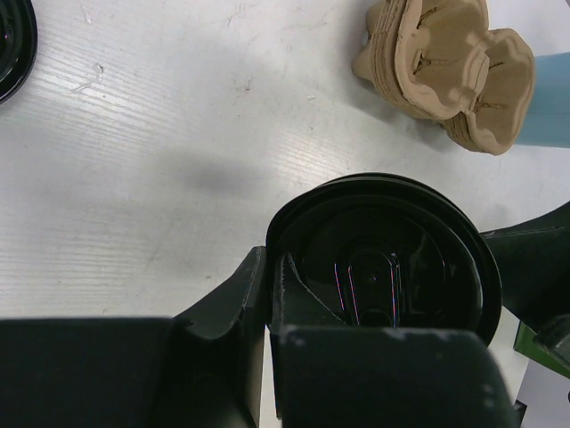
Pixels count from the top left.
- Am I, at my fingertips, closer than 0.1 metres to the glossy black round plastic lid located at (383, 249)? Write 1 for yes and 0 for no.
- 1
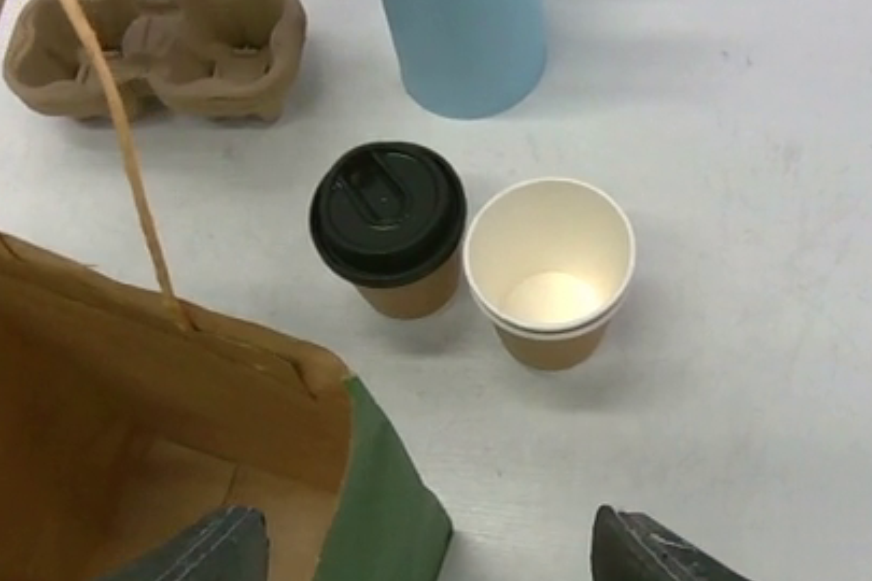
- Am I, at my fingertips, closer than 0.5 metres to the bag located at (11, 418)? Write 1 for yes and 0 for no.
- 1
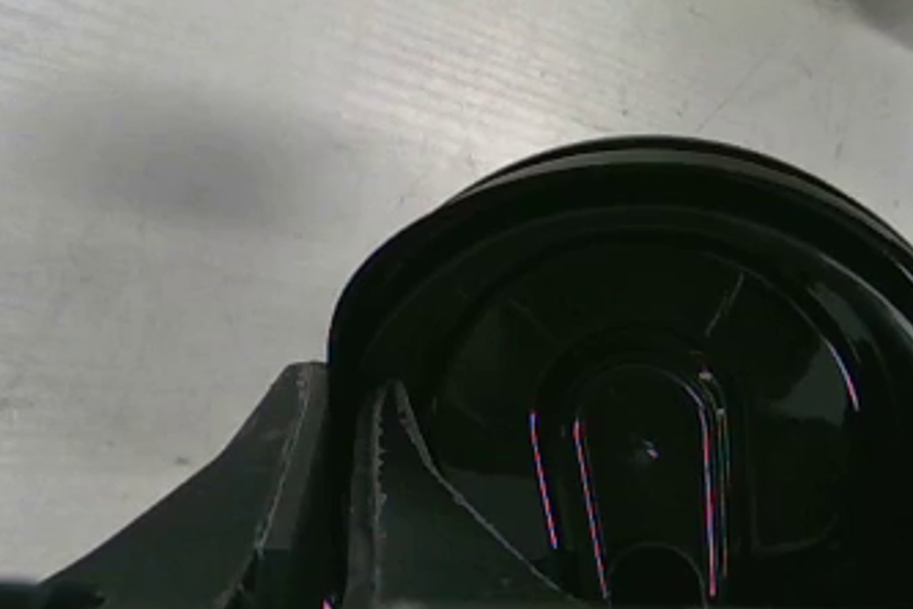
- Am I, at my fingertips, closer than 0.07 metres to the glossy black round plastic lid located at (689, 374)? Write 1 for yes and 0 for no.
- 1
